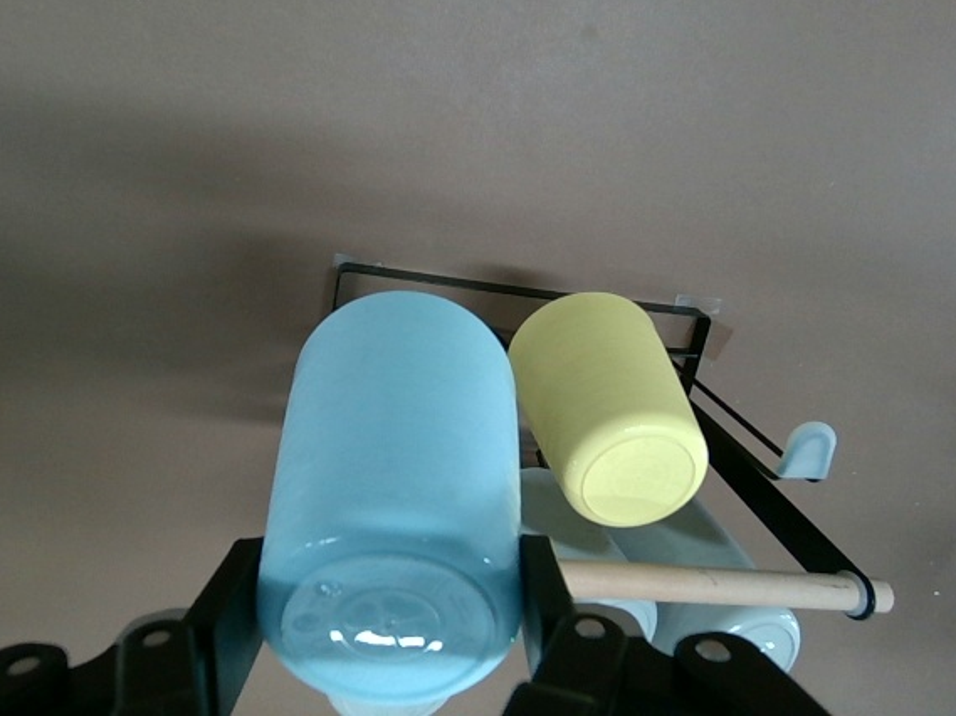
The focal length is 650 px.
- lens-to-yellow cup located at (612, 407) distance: 23.9 cm
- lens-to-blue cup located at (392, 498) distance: 12.8 cm
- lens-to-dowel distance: 24.8 cm
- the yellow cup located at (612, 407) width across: 6.2 cm
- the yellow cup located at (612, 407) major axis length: 10.3 cm
